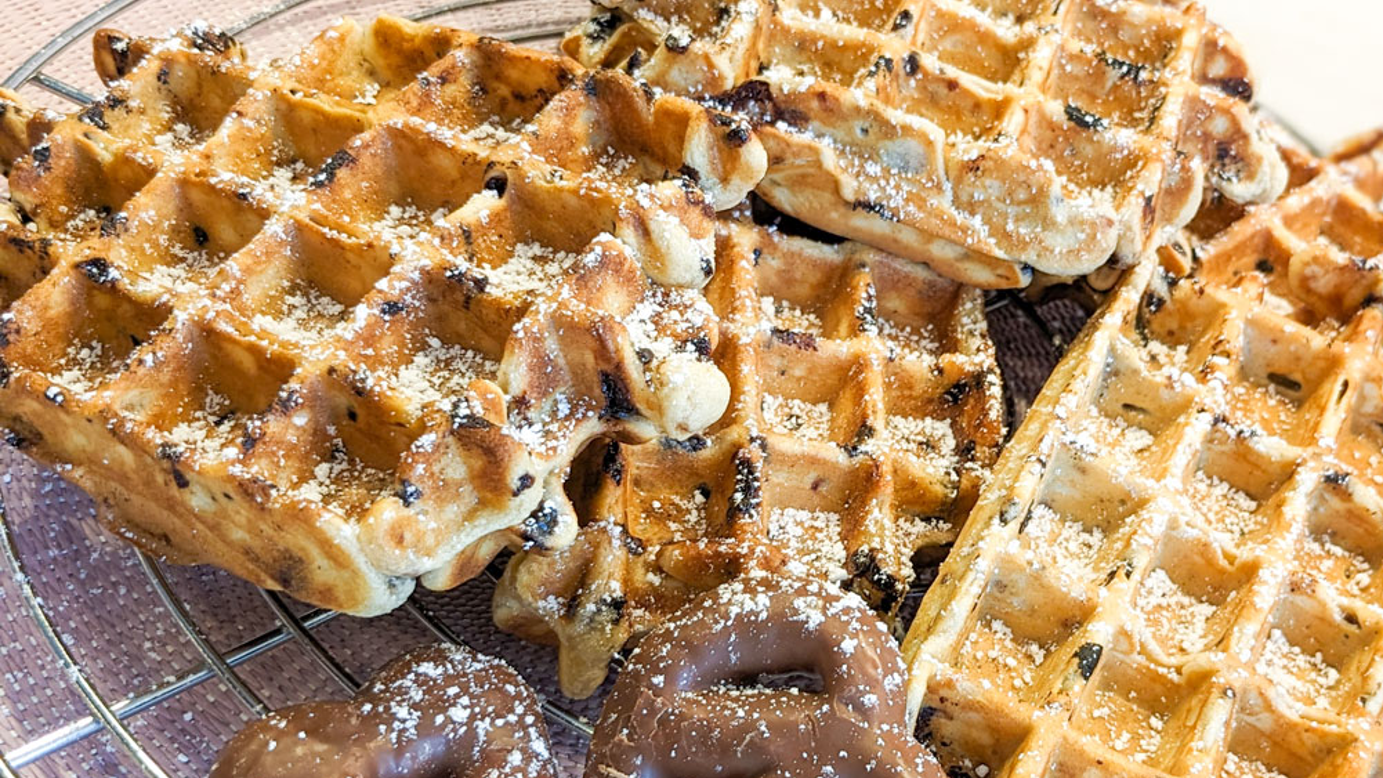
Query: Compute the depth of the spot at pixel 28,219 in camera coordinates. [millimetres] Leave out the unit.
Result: 272
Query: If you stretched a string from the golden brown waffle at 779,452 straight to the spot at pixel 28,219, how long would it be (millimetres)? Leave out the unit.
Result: 132
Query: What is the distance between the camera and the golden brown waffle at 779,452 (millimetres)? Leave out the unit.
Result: 282
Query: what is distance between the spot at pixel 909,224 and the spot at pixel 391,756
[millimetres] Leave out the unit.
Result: 131
